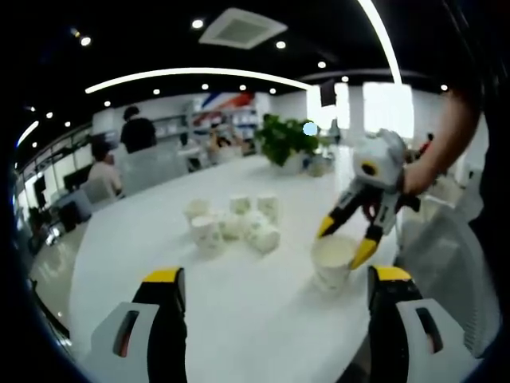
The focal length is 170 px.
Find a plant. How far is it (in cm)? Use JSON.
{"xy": [282, 140], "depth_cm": 73.3}
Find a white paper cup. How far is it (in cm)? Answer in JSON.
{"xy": [333, 251], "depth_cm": 22.9}
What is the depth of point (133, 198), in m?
0.753
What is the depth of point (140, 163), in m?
0.842
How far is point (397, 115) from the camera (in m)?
3.603
